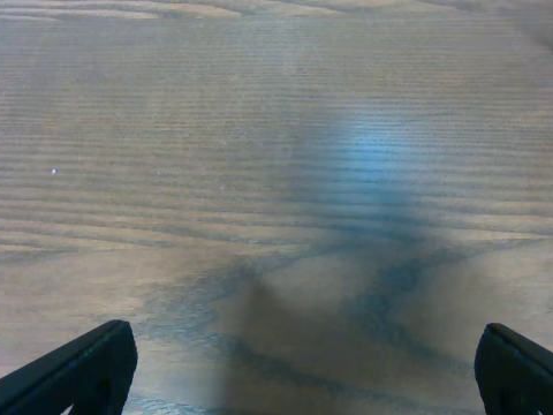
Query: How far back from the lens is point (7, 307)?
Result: 0.201 m
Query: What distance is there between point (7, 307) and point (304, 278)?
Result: 0.154 m
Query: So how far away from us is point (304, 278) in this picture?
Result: 0.192 m
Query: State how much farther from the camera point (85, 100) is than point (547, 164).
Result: 0.051 m
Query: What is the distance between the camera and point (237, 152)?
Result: 0.228 m
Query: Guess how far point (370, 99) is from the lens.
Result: 0.236 m
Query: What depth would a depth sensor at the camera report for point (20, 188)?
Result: 0.231 m
